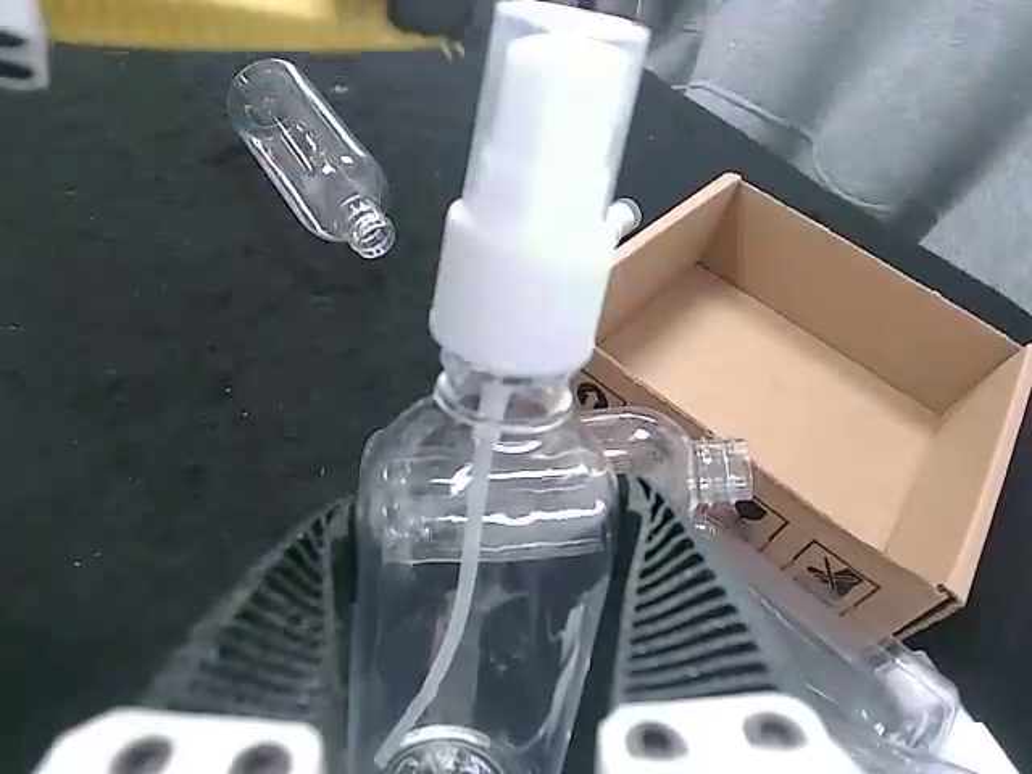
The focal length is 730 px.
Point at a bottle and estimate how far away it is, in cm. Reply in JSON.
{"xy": [331, 181], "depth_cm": 30.0}
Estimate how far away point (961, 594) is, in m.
0.20
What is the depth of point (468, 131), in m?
0.38
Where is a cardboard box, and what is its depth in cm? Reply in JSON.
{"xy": [753, 326], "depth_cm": 33.7}
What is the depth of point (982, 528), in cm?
22.1
